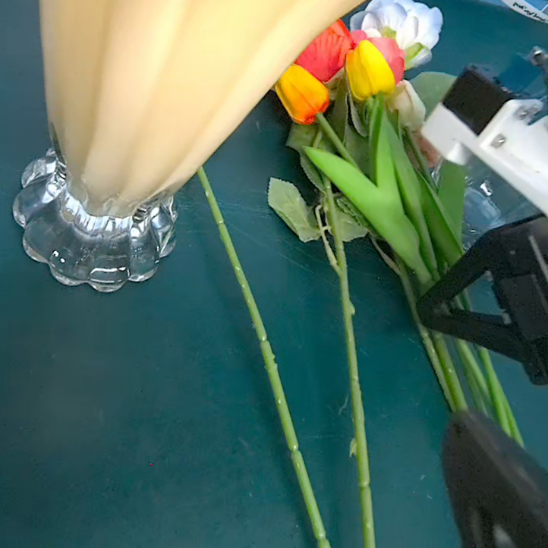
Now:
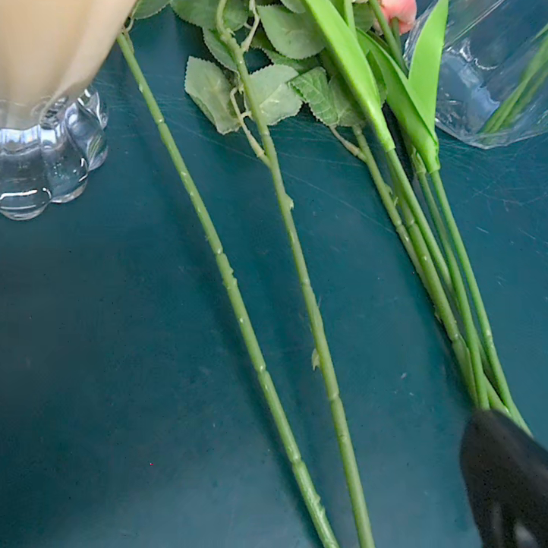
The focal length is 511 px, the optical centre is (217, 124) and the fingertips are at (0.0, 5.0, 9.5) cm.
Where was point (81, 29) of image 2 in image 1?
[187, 151]
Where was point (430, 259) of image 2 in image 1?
[455, 371]
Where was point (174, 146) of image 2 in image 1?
[232, 245]
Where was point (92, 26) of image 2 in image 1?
[195, 149]
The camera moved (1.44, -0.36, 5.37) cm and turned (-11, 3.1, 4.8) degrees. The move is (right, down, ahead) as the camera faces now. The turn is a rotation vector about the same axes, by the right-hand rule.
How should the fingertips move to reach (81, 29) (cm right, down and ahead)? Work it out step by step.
In image 1: (187, 151)
Lens distortion: small
With the camera's turn undone = (187, 151) rotated by (11, -3.1, -4.8) degrees = (157, 56)
Disparity in x = 157 - 81 = 76 px
Pixels from centre = 157 - 217 = -60 px
Depth = (focal length * move right - pixels from centre * move ahead) / disparity = (511 * 1.44 - (-60) * 5.37) / 76 = (735.84 - (-322.2)) / 76 = 1058.04 / 76 = 13.9 cm
Right of the camera ≈ -3.7 cm
Down from the camera ≈ -2.4 cm
From the fingertips = (right, down, depth) - fingertips = (-3.7, -2.4, 13.9) - (0.0, 5.0, 9.5) = (-3.7, -7.4, 4.4) cm
Between the fingers? no
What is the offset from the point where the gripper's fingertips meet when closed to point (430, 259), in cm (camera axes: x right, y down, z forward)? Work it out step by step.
In image 1: (455, 371)
Lens distortion: small, but non-square pixels can throw off triangulation
Estimated depth ≈ 27.2 cm
Right of the camera ≈ 11.4 cm
Down from the camera ≈ 6.7 cm
From the fingertips = (right, down, depth) - fingertips = (11.4, 6.7, 27.2) - (0.0, 5.0, 9.5) = (11.4, 1.7, 17.7) cm
Between the fingers? no
